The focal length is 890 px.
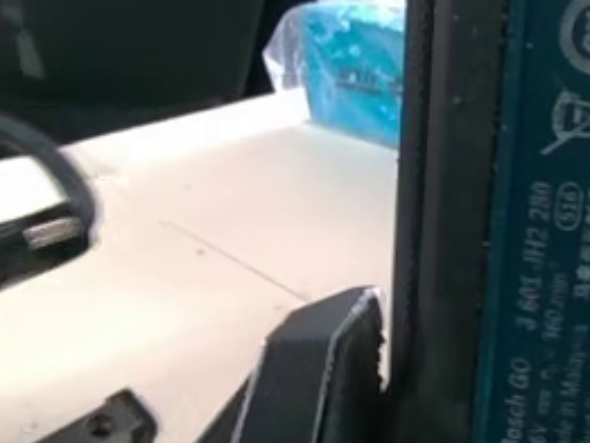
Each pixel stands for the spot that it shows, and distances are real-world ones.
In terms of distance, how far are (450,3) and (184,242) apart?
1.481ft

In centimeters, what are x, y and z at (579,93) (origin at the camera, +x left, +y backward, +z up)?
(-2.0, -6.1, 0.9)

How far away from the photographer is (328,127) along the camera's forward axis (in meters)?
0.690

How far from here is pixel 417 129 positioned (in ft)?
0.231

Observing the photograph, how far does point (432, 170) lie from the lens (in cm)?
6.9

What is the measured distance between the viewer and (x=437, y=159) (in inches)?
2.67

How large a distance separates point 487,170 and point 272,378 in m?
0.025

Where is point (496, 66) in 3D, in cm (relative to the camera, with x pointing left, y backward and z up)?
(-1.5, -6.3, 1.1)

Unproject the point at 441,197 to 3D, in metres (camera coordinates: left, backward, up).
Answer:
(-0.011, -0.068, 0.002)

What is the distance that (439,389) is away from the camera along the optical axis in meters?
0.072

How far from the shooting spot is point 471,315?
68mm

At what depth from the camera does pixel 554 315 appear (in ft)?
0.213

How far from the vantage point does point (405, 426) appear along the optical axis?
7.6 centimetres

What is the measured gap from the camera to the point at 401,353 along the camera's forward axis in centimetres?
7.7
